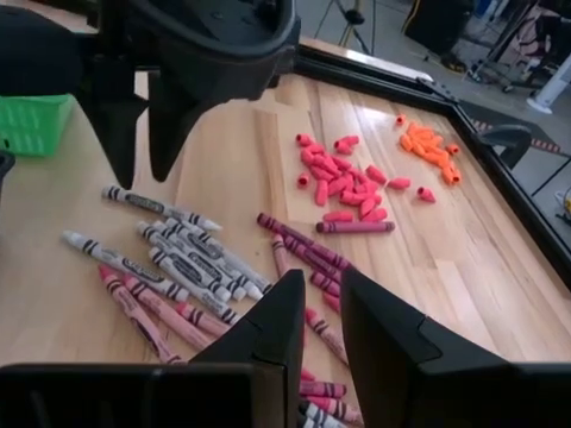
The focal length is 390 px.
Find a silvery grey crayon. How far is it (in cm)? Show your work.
Position in the image: (107, 256)
Edges: (63, 232), (186, 298)
Size in the image = sqrt((186 - 63)^2 + (298 - 232)^2) = 140 px
Actual size: about 8.9 cm
Distance = focal length * actual size / size in the image = 390 * 8.9 / 140 = 24.8 cm
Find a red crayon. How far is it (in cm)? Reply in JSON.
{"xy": [123, 297], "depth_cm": 22.1}
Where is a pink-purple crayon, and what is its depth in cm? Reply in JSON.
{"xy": [327, 226], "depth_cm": 32.5}
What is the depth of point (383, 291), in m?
0.089
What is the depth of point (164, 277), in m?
0.246
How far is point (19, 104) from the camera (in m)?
0.247
